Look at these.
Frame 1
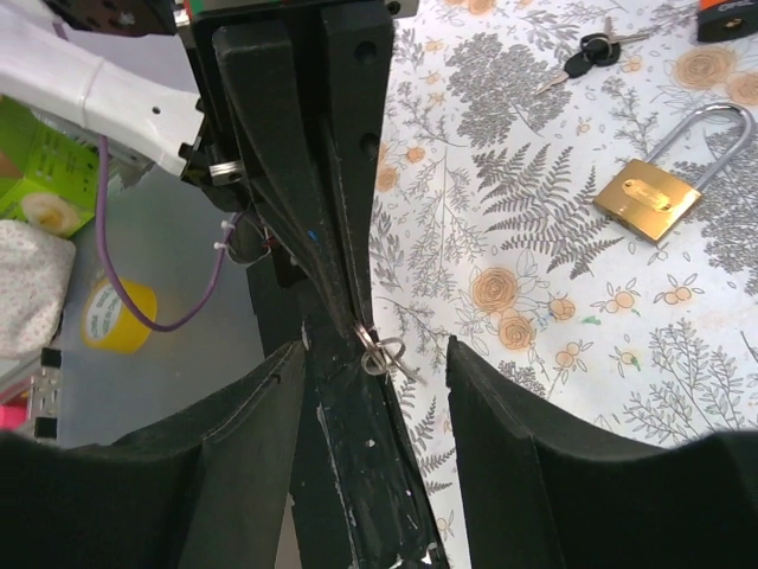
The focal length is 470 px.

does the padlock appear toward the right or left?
Right
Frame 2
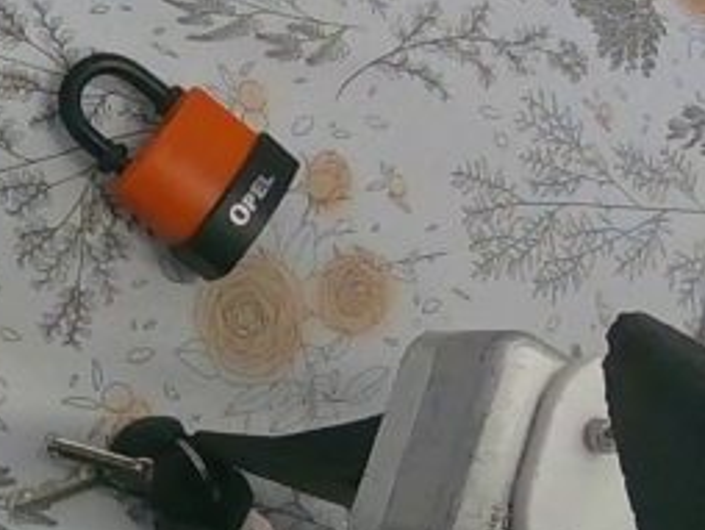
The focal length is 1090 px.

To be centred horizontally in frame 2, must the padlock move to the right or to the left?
Right
